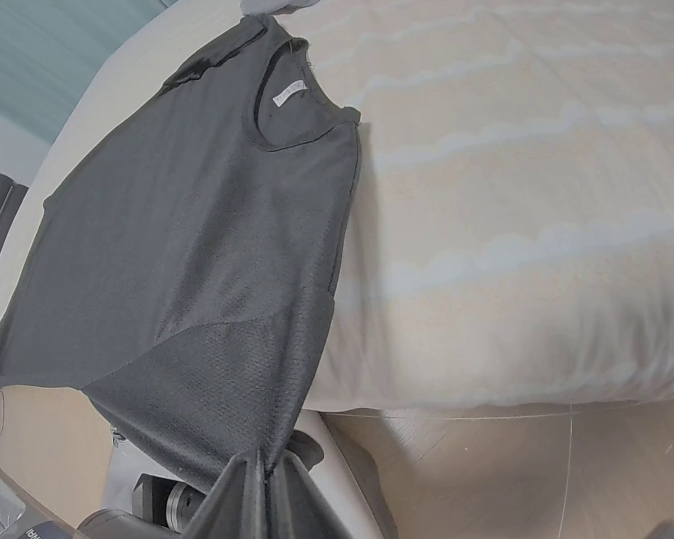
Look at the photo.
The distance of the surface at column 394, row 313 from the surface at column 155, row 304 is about 17cm.
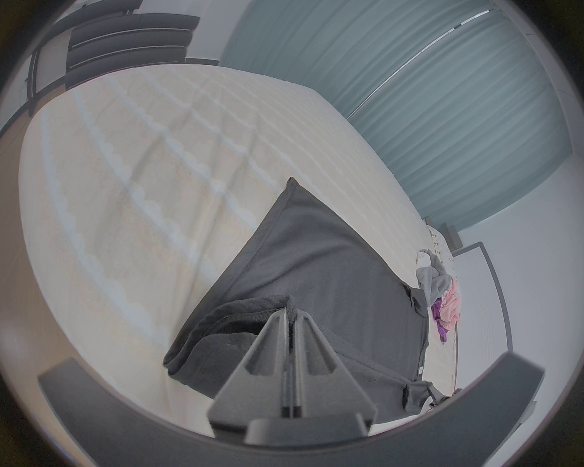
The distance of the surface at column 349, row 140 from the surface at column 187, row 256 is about 79cm.
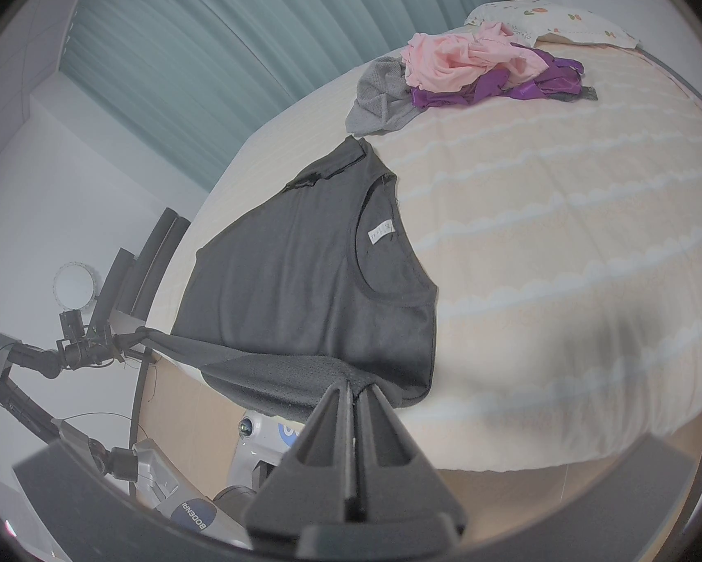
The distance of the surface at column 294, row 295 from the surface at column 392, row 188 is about 19cm.
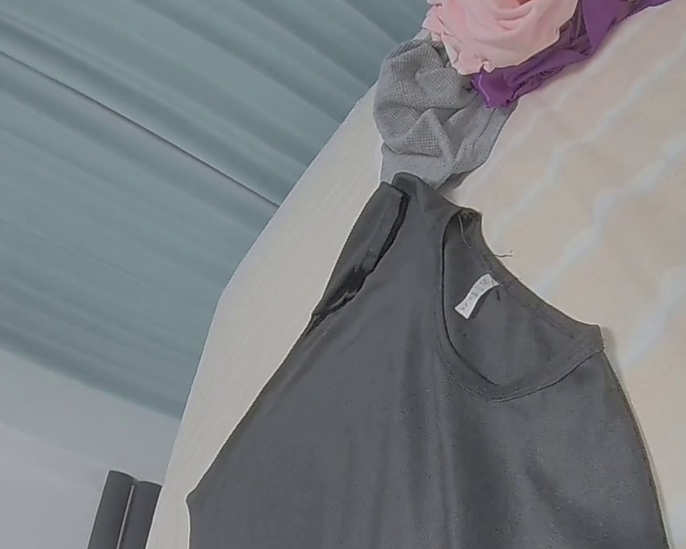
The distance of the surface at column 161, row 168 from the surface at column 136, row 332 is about 96cm.
